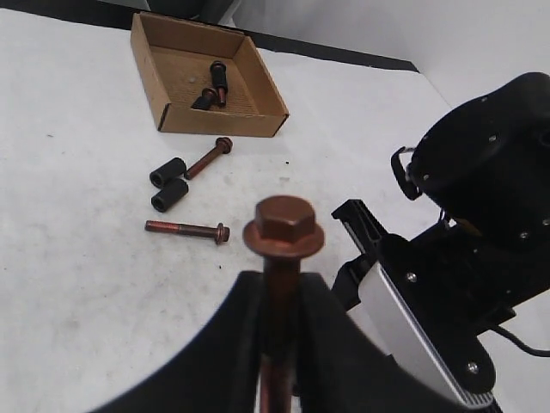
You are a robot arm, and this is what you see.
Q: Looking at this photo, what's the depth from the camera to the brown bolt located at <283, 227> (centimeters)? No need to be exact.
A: Somewhere near 10 cm.
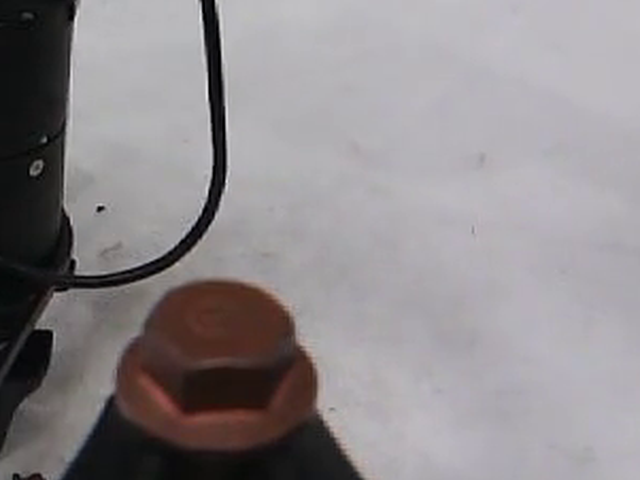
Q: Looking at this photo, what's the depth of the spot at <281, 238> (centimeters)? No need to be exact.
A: Somewhere near 50 cm.
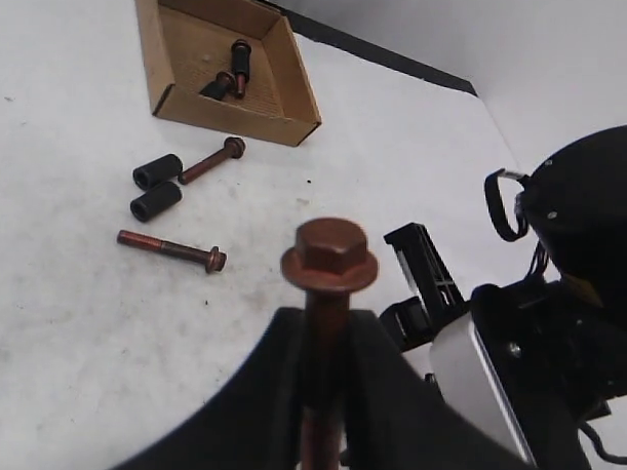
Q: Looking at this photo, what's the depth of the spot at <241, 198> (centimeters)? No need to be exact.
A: Somewhere near 43 cm.
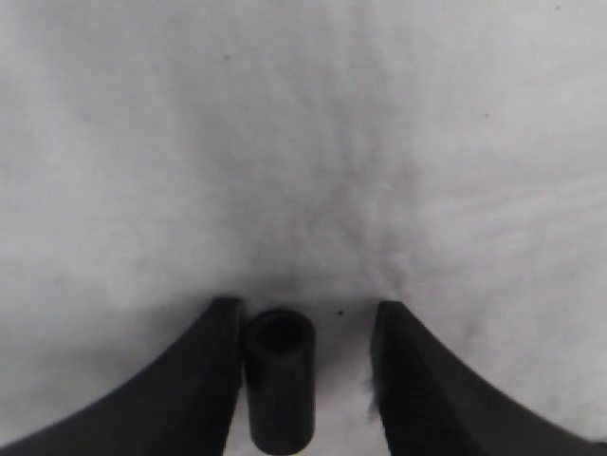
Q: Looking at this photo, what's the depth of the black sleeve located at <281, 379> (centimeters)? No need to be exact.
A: Somewhere near 11 cm.
